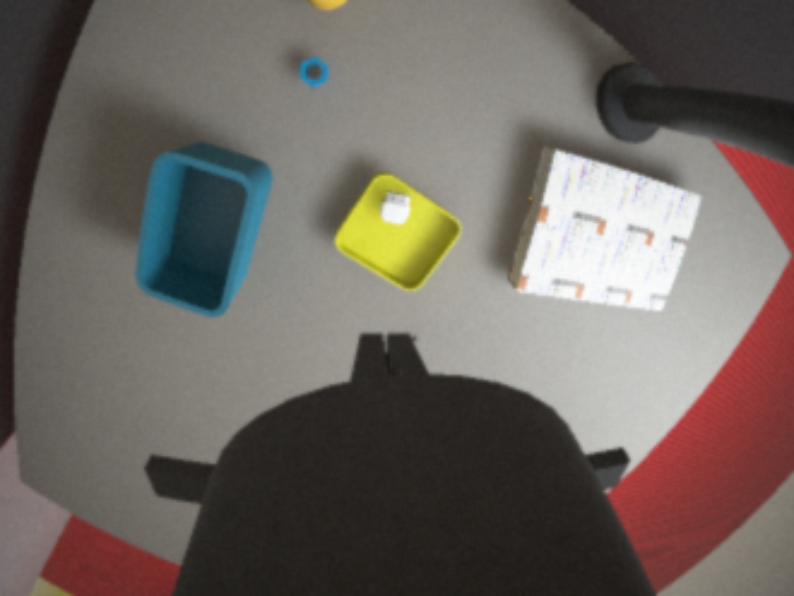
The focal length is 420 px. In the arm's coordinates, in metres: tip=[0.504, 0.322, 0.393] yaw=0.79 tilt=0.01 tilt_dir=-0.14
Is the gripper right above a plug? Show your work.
Plug: pixel (395, 207)
Spot straight below the gripper: (365, 182)
Offset right in the image ~ 0.030 m
Offset up in the image ~ -0.023 m
Image right, in the arm's axes = (cos(yaw), sin(yaw)) = (cos(0.79), sin(0.79)) = (0.704, 0.710)
Image up, in the arm's axes = (-sin(yaw), cos(yaw)) = (-0.710, 0.704)
Move = offset right * image right + offset up * image up = 0.030 * (0.704, 0.710) + (-0.023) * (-0.710, 0.704) = (0.037, 0.005) m
Target = tip + move = (0.504, 0.322) + (0.037, 0.005) = (0.541, 0.327) m
Length of the move = sqrt(0.037**2 + 0.005**2) = 0.037 m
Lined up (within 0.02 m)? 0.037 >= 0.02, so no
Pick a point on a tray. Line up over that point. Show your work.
Tray: pixel (398, 241)
Spot straight below the gripper: (365, 182)
Offset right in the image ~ 0.035 m
Offset up in the image ~ -0.062 m
Image right, in the arm's axes = (cos(yaw), sin(yaw)) = (cos(0.79), sin(0.79)) = (0.704, 0.710)
Image up, in the arm's axes = (-sin(yaw), cos(yaw)) = (-0.710, 0.704)
Move = offset right * image right + offset up * image up = 0.035 * (0.704, 0.710) + (-0.062) * (-0.710, 0.704) = (0.069, -0.019) m
Target = tip + move = (0.504, 0.322) + (0.069, -0.019) = (0.573, 0.303) m
Length of the move = sqrt(0.069**2 + (-0.019)**2) = 0.072 m
Lined up to begin with (within 0.02 m)? 0.072 >= 0.02, so no
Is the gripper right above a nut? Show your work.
Nut: pixel (306, 66)
Spot straight below the gripper: (365, 182)
Offset right in the image ~ -0.056 m
Offset up in the image ~ 0.115 m
Image right, in the arm's axes = (cos(yaw), sin(yaw)) = (cos(0.79), sin(0.79)) = (0.704, 0.710)
Image up, in the arm's axes = (-sin(yaw), cos(yaw)) = (-0.710, 0.704)
Move = offset right * image right + offset up * image up = -0.056 * (0.704, 0.710) + 0.115 * (-0.710, 0.704) = (-0.121, 0.041) m
Target = tip + move = (0.504, 0.322) + (-0.121, 0.041) = (0.383, 0.363) m
Length of the move = sqrt((-0.121)**2 + 0.041**2) = 0.128 m
Lined up (within 0.02 m)? 0.128 >= 0.02, so no
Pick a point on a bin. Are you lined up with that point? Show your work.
Bin: pixel (200, 227)
Spot straight below the gripper: (365, 182)
Offset right in the image ~ -0.176 m
Offset up in the image ~ -0.047 m
Image right, in the arm's axes = (cos(yaw), sin(yaw)) = (cos(0.79), sin(0.79)) = (0.704, 0.710)
Image up, in the arm's axes = (-sin(yaw), cos(yaw)) = (-0.710, 0.704)
Move = offset right * image right + offset up * image up = -0.176 * (0.704, 0.710) + (-0.047) * (-0.710, 0.704) = (-0.091, -0.158) m
Target = tip + move = (0.504, 0.322) + (-0.091, -0.158) = (0.413, 0.164) m
Length of the move = sqrt((-0.091)**2 + (-0.158)**2) = 0.182 m
Lined up (within 0.02 m)? 0.182 >= 0.02, so no
